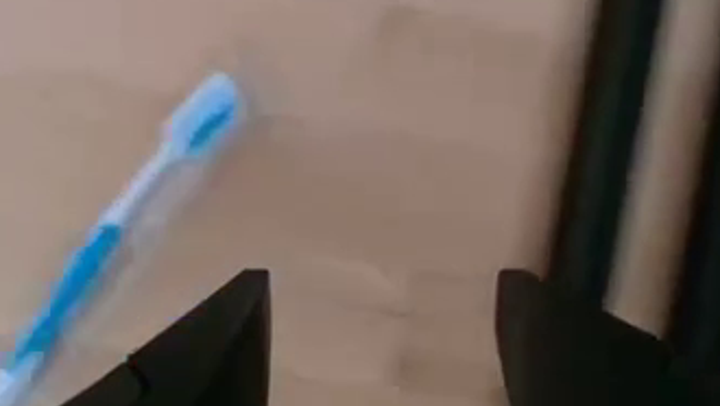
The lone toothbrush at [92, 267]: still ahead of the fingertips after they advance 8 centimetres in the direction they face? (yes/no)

Yes.

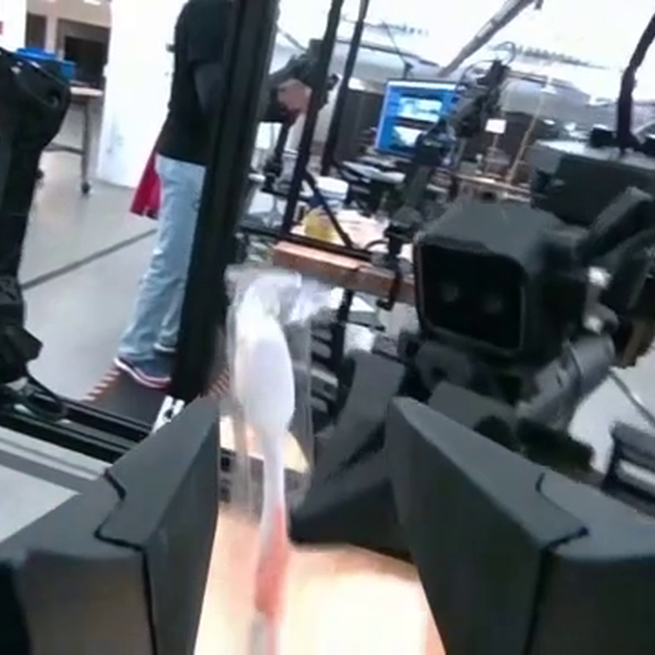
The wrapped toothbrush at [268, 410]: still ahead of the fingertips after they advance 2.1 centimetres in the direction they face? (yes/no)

Yes.

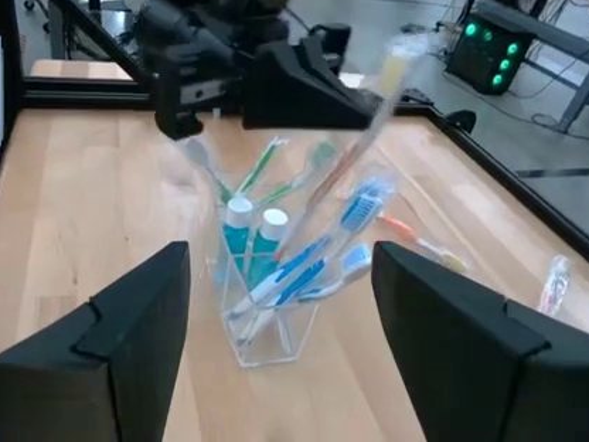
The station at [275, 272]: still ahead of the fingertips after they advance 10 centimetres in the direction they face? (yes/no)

Yes.

